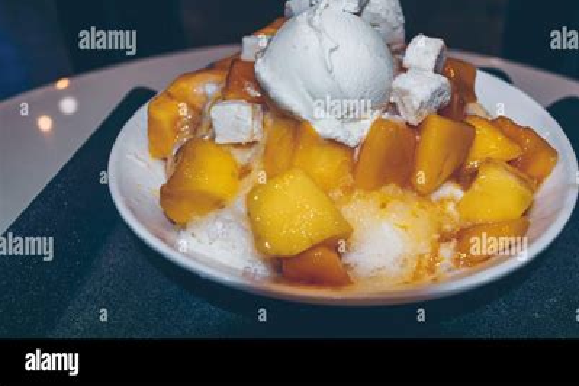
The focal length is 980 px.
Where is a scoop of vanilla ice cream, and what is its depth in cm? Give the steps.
Position in the image: (328, 71)
Endpoints: (282, 26), (375, 116)
Size in pixels = sqrt((375 - 282)^2 + (116 - 26)^2) = 129 px
Real size ≈ 5.7 cm
Depth = focal length * real size / size in pixels = 980 * 5.7 / 129 = 43.3 cm
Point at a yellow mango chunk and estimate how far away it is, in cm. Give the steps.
Position in the image: (293, 215)
Endpoints: (247, 208), (348, 224)
Size in pixels = sqrt((348 - 247)^2 + (224 - 208)^2) = 102 px
Real size ≈ 4.2 cm
Depth = focal length * real size / size in pixels = 980 * 4.2 / 102 = 40.4 cm
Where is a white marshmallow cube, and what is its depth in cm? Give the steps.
Position in the image: (420, 95)
Endpoints: (391, 100), (449, 84)
Size in pixels = sqrt((449 - 391)^2 + (100 - 84)^2) = 60 px
Real size ≈ 2.7 cm
Depth = focal length * real size / size in pixels = 980 * 2.7 / 60 = 44.1 cm
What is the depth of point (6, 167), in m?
0.513
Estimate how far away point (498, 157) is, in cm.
44.3
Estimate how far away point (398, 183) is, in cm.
42.4
